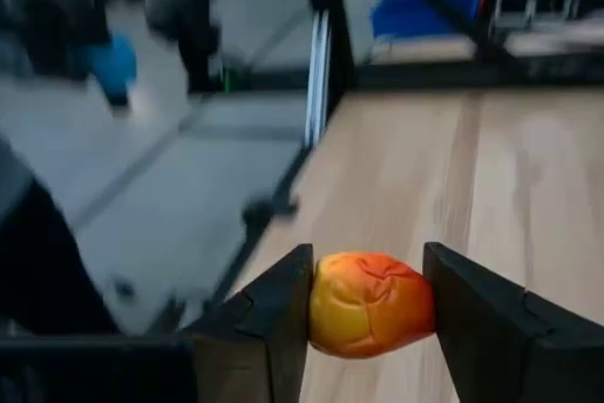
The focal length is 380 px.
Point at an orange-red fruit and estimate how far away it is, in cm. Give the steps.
Position in the image: (371, 296)
Edge pixels: (371, 253), (371, 356)
Apparent size = 356 - 253 = 103 px
True size ≈ 2.5 cm
Depth = focal length × true size / apparent size = 380 × 2.5 / 103 = 9.2 cm
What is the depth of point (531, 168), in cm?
35.7
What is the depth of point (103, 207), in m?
1.901
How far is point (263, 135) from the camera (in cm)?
211.1
